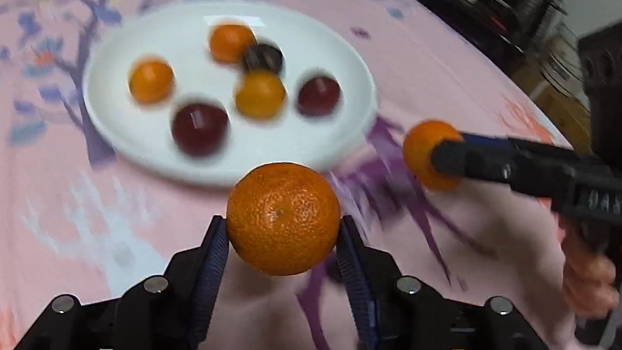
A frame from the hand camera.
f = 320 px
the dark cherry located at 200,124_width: 0.036 m
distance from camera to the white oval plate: 0.311 m
